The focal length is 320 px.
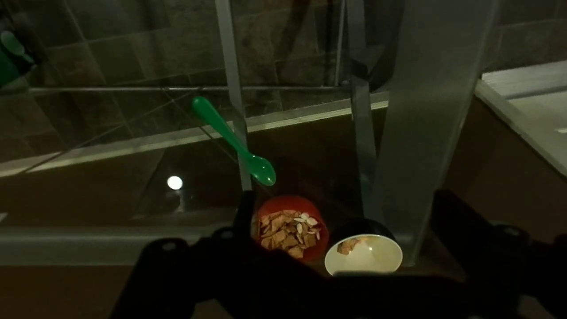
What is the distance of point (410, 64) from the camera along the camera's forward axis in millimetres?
379

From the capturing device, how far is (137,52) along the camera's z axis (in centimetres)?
112.9

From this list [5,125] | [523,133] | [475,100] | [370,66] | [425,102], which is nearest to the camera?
[425,102]

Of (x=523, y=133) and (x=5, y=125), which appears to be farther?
(x=5, y=125)

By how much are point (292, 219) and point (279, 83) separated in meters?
0.773

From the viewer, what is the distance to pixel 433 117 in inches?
16.30

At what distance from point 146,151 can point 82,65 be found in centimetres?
36.9

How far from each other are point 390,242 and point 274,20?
33.28 inches

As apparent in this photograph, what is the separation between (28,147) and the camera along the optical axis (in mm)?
1350

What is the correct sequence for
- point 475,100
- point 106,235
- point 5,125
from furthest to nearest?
point 5,125
point 475,100
point 106,235

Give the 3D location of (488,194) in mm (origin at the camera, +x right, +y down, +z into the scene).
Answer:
(445, 72, 713)

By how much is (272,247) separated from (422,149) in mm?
272

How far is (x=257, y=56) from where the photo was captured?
44.27 inches

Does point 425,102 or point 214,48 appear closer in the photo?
point 425,102

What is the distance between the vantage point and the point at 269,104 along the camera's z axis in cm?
121.6

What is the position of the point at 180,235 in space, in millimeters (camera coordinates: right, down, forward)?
(-185, 129, 571)

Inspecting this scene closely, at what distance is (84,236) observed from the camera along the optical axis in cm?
58.4

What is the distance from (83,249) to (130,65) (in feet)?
2.541

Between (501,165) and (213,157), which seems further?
(213,157)

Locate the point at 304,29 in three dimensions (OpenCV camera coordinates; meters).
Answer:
(0.061, -0.436, 1.067)

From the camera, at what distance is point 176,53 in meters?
1.128

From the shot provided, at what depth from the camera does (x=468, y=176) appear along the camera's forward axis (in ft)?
2.516

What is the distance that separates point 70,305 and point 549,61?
1.543 metres
